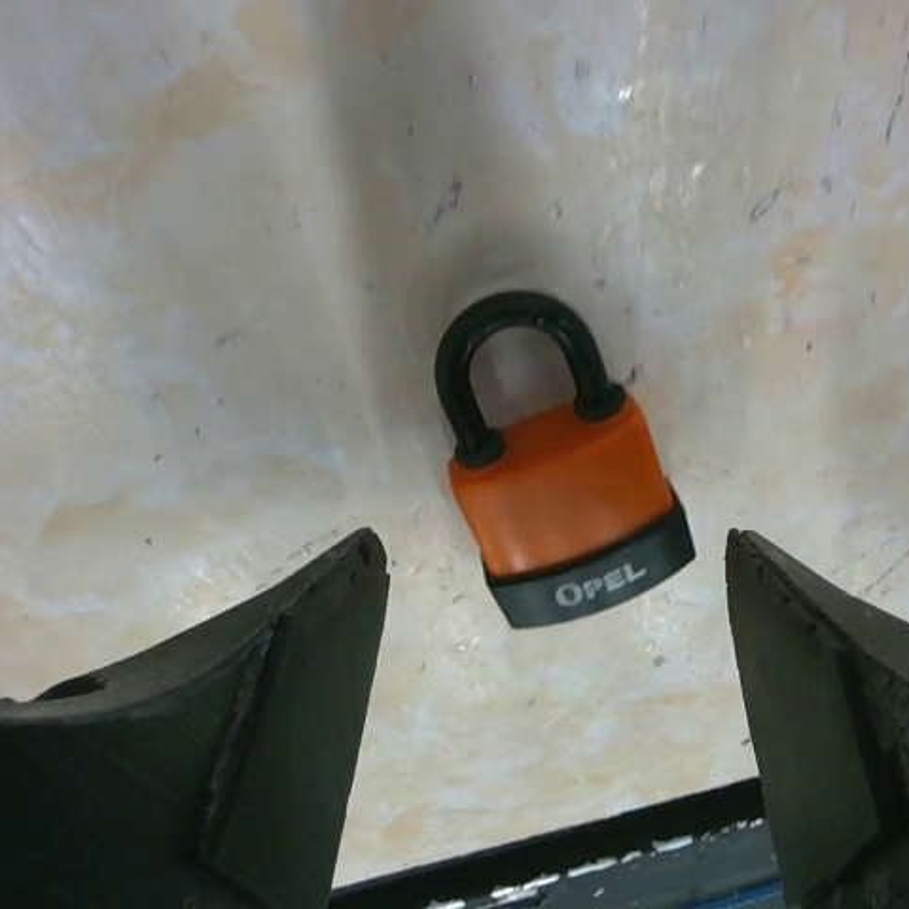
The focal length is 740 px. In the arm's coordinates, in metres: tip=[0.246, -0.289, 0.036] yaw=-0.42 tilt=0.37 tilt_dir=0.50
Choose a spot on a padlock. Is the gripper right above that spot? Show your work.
Padlock: pixel (570, 506)
Spot straight below the gripper: (553, 539)
Gap right in the picture ~ 0.003 m
Gap up in the picture ~ 0.007 m
Picture right, in the arm's axes = (cos(yaw), sin(yaw)) = (cos(-0.42), sin(-0.42)) = (0.913, -0.408)
Picture up, in the arm's axes = (-sin(yaw), cos(yaw)) = (0.408, 0.913)
Move = gap right * picture right + gap up * picture up = 0.003 * (0.913, -0.408) + 0.007 * (0.408, 0.913) = (0.006, 0.005) m
New position = tip + move = (0.246, -0.289) + (0.006, 0.005) = (0.252, -0.284) m
Length of the move = sqrt(0.006**2 + 0.005**2) = 0.008 m
Lined up (within 0.02 m)? 0.008 < 0.02, so yes
